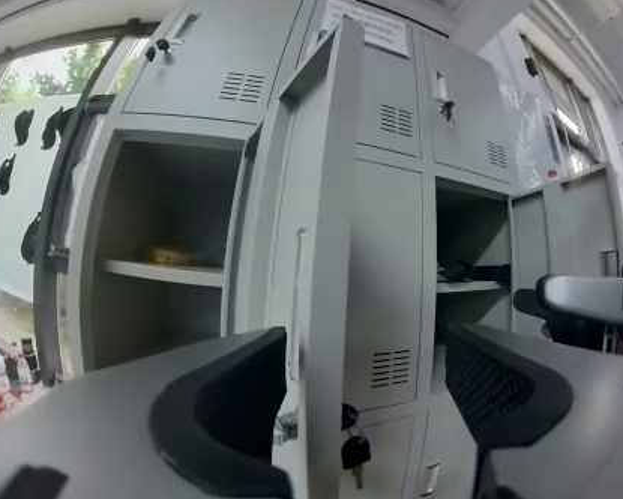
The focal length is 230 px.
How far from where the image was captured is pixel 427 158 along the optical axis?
0.376 metres

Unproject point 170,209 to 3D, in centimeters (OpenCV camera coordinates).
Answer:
(-39.9, -9.9, 60.8)

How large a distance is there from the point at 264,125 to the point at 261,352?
244 millimetres

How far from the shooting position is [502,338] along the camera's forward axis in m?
0.056

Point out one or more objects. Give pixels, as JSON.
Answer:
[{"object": "keys", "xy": [353, 450]}]

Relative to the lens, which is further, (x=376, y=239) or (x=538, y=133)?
(x=538, y=133)

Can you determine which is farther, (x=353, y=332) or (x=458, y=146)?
(x=458, y=146)

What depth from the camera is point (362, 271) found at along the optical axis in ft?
1.147

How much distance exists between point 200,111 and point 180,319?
583 mm

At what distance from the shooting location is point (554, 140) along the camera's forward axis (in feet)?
3.416

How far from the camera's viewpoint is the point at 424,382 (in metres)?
0.355

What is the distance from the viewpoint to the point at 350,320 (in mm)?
343

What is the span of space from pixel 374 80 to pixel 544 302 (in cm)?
47.3

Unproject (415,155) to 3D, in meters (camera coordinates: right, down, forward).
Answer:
(0.193, -0.177, 0.373)

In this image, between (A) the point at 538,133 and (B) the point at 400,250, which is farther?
(A) the point at 538,133

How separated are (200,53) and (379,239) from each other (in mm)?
489

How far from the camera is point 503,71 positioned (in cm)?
100.4

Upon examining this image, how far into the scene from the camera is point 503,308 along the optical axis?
0.462 m
